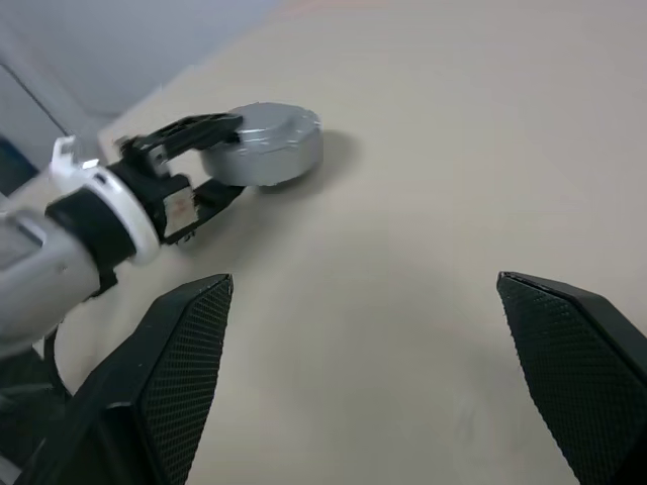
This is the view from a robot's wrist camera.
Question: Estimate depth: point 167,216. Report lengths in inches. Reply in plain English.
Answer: Point 167,216 sits 9.7 in from the camera.

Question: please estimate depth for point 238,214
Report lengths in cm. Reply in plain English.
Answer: Point 238,214 has a depth from the camera of 31.5 cm.

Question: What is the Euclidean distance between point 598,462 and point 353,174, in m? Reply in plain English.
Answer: The segment joining point 598,462 and point 353,174 has a length of 0.249 m.

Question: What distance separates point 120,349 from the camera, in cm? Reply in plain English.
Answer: Relative to the camera, point 120,349 sits at a depth of 6.5 cm.

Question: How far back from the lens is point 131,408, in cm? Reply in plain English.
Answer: Measured from the camera, point 131,408 is 5.5 cm away.

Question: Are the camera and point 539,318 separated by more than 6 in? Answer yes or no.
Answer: no

